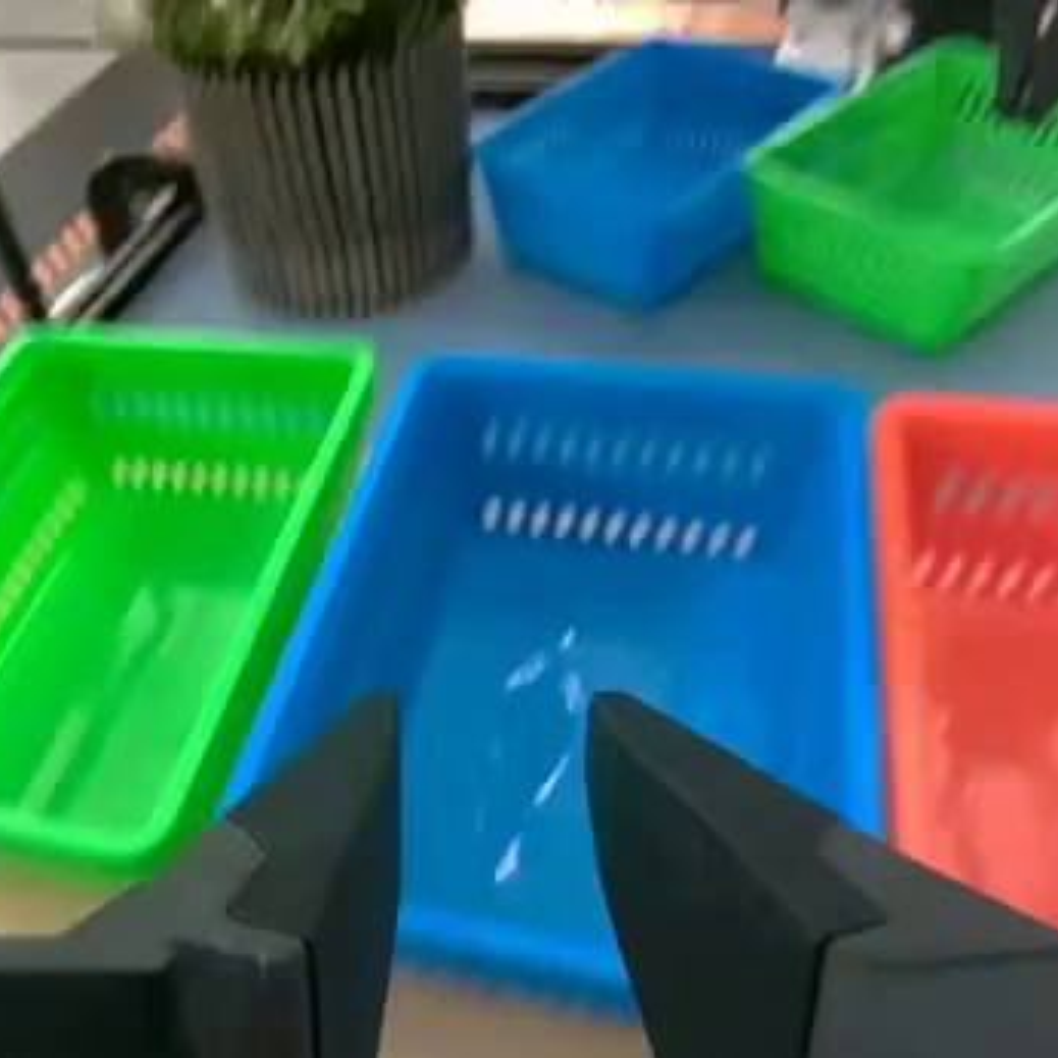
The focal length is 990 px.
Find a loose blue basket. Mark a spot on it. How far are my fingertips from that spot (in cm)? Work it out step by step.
Where the fingertips would meet: at (498, 733), depth ~ 11.0 cm
Loose blue basket: at (646, 154), depth ~ 52.8 cm
Ahead = object depth - fingertip depth = 52.8 - 11.0 = 41.8 cm
Right of the fingertips ~ 11.8 cm
Down from the fingertips ~ -23.6 cm
Distance = sqrt(ahead**2 + right**2 + down**2) = sqrt(41.8**2 + 11.8**2 + (-23.6)**2) = 49.4 cm
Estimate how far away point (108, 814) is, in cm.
25.8
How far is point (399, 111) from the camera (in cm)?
40.5
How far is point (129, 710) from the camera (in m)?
0.28
